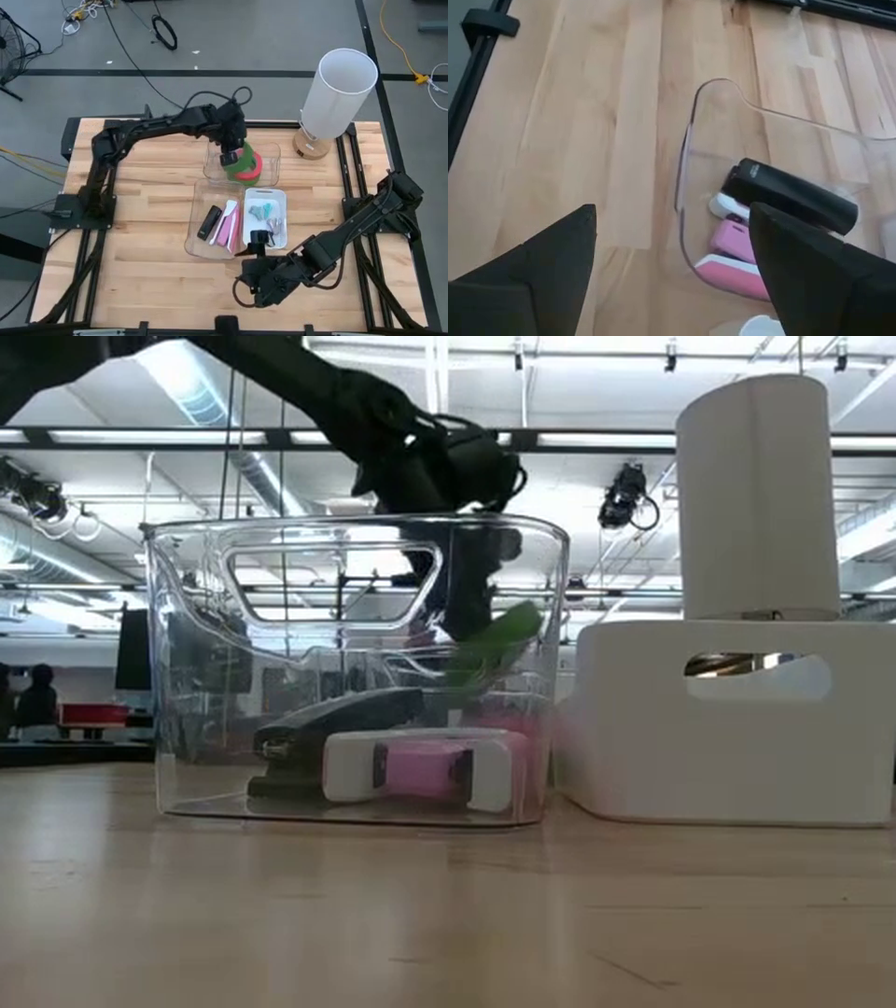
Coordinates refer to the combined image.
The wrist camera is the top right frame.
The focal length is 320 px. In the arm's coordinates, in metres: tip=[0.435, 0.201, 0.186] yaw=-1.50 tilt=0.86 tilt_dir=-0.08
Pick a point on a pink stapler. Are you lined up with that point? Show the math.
Pink stapler: at (736, 247)
Going straight down, the gripper lands at: (620, 284)
Offset right in the image: about 0.100 m
Offset up in the image: about 0.030 m
Image right, in the arm's axes = (cos(yaw), sin(yaw)) = (cos(-1.50), sin(-1.50)) = (0.071, -0.997)
Image up, in the arm's axes = (-sin(yaw), cos(yaw)) = (0.997, 0.071)
Move = offset right * image right + offset up * image up = 0.100 * (0.071, -0.997) + 0.030 * (0.997, 0.071) = (0.037, -0.098) m
New position = tip + move = (0.435, 0.201) + (0.037, -0.098) = (0.472, 0.103) m
Distance to move = sqrt(0.037^2 + (-0.098)^2) = 0.105 m
Lined up (within 0.02 m)? 0.105 >= 0.02, so no
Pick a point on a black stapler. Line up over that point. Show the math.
Black stapler: at (795, 197)
Going straight down, the gripper lands at: (620, 284)
Offset right in the image: about 0.158 m
Offset up in the image: about 0.075 m
Image right, in the arm's axes = (cos(yaw), sin(yaw)) = (cos(-1.50), sin(-1.50)) = (0.071, -0.997)
Image up, in the arm's axes = (-sin(yaw), cos(yaw)) = (0.997, 0.071)
Move = offset right * image right + offset up * image up = 0.158 * (0.071, -0.997) + 0.075 * (0.997, 0.071) = (0.086, -0.152) m
New position = tip + move = (0.435, 0.201) + (0.086, -0.152) = (0.521, 0.049) m
Distance to move = sqrt(0.086^2 + (-0.152)^2) = 0.175 m
Lined up before moving (within 0.02 m)? 0.175 >= 0.02, so no
